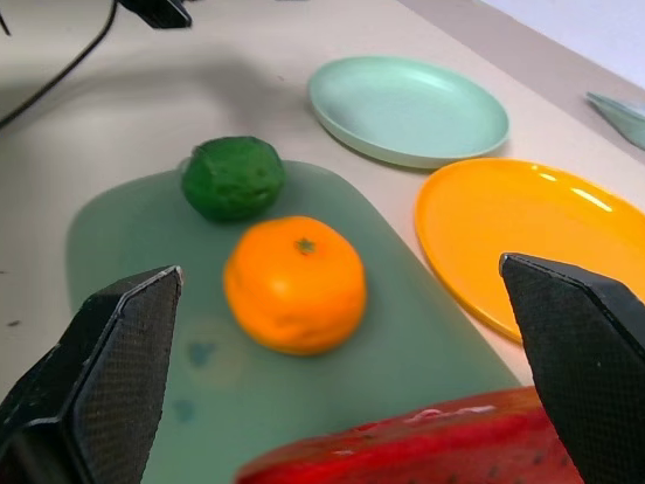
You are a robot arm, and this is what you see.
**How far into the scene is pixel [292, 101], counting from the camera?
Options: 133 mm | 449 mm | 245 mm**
449 mm

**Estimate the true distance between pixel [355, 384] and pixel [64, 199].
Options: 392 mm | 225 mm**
225 mm

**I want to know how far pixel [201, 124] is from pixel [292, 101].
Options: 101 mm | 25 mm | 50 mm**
101 mm

